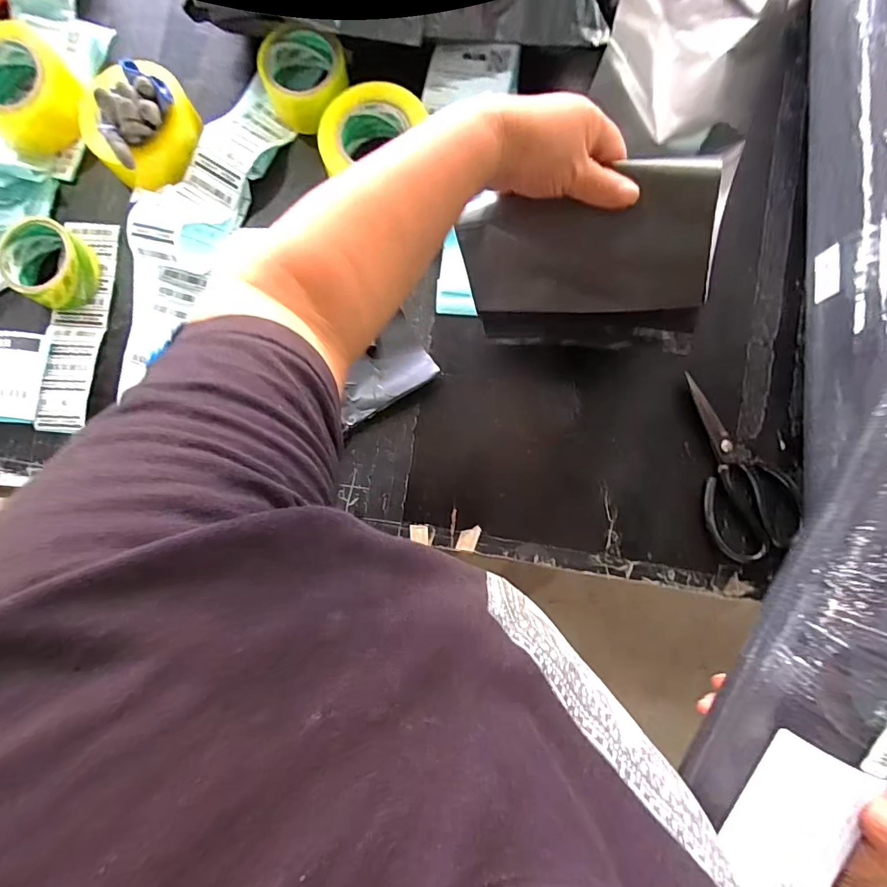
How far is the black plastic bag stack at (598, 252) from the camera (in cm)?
39.3
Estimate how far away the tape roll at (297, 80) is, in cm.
53.5
